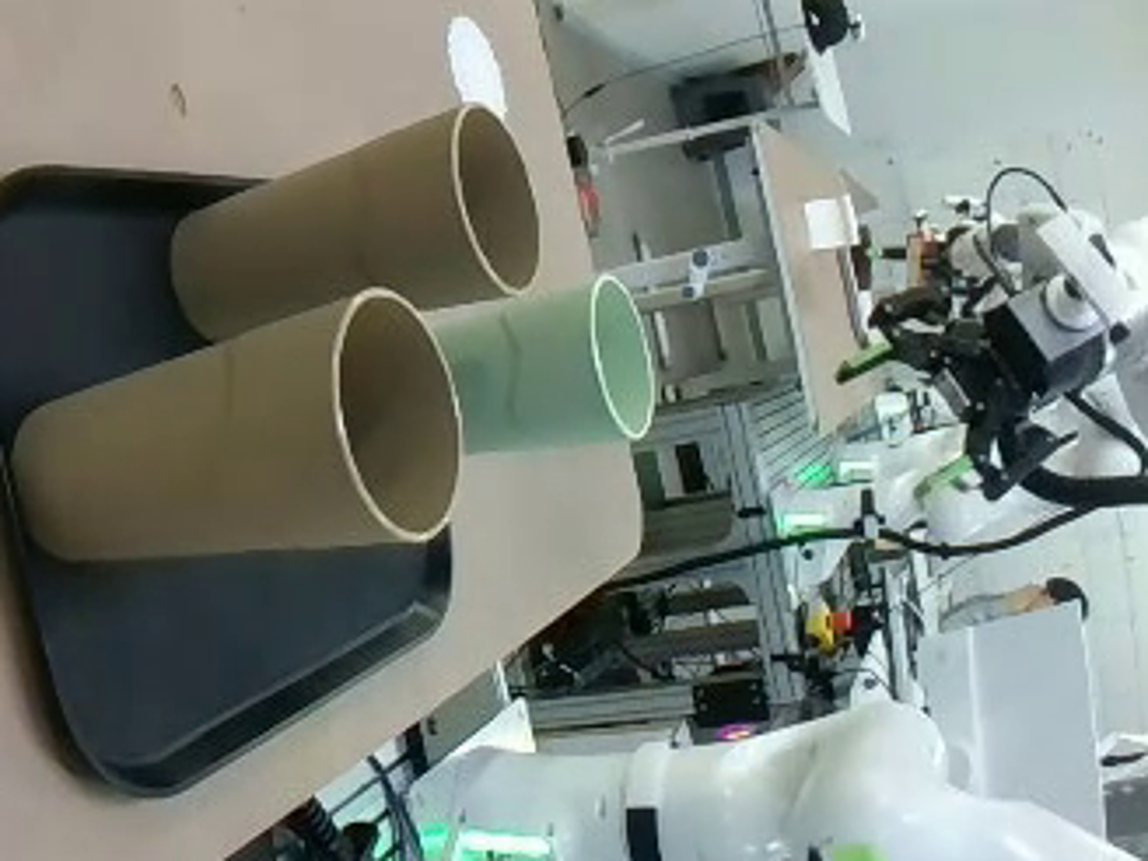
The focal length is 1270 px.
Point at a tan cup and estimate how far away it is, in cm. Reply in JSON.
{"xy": [421, 215], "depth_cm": 51.5}
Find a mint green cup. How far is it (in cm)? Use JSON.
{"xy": [547, 365], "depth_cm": 62.5}
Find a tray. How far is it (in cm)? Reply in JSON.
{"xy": [183, 659], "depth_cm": 52.6}
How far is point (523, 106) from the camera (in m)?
0.981
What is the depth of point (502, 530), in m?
0.841
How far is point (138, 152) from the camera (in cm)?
54.3
